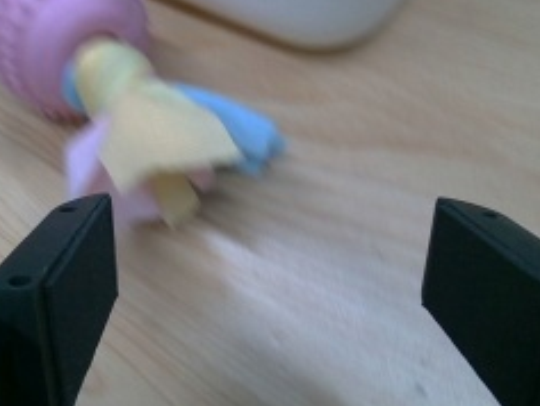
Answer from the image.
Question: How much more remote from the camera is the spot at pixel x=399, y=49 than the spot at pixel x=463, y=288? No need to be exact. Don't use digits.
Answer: twelve centimetres

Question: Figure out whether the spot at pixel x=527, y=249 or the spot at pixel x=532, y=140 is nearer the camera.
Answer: the spot at pixel x=527, y=249

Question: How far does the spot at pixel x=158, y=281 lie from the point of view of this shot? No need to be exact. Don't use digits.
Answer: fifteen centimetres

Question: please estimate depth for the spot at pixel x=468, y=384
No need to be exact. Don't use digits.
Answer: fourteen centimetres

